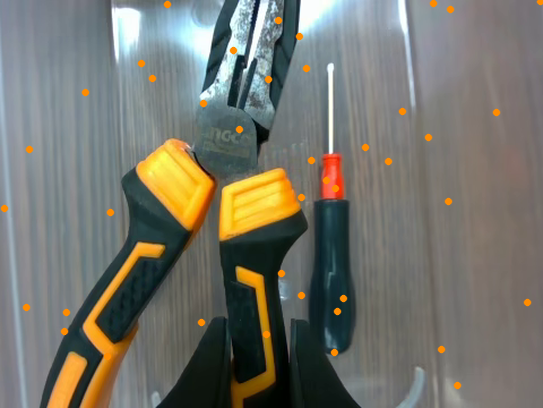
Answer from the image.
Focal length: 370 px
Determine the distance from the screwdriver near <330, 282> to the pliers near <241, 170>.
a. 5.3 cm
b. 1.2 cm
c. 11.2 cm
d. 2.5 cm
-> c
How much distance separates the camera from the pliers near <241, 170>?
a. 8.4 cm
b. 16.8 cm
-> a
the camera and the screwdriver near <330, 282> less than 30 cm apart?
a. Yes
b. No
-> a
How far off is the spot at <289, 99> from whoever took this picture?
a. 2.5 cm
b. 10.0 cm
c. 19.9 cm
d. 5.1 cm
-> c
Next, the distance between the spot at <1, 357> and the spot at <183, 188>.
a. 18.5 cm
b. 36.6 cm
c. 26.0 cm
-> a
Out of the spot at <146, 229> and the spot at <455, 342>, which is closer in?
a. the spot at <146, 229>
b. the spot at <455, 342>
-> a
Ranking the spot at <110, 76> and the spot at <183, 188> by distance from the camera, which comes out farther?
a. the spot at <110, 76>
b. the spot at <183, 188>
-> a
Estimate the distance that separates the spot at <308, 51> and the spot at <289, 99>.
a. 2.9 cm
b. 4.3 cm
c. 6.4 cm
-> a
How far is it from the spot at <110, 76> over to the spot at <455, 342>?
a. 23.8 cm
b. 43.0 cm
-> a
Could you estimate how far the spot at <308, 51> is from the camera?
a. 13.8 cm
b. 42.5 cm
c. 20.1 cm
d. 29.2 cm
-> c
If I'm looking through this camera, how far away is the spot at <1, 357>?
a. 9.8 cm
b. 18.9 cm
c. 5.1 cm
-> b
